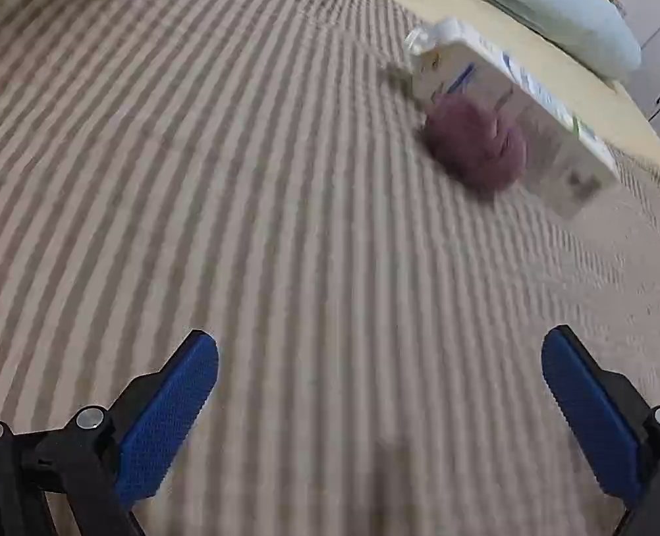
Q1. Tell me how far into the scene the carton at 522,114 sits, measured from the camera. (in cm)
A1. approximately 28.1 cm

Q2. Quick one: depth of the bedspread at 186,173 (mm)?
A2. approximately 182 mm

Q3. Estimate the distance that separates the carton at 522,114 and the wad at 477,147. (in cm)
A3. approximately 7.6 cm

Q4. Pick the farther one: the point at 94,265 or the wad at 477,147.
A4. the wad at 477,147

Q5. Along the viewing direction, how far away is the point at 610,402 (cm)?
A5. approximately 6.8 cm

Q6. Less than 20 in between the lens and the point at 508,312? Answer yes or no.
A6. yes

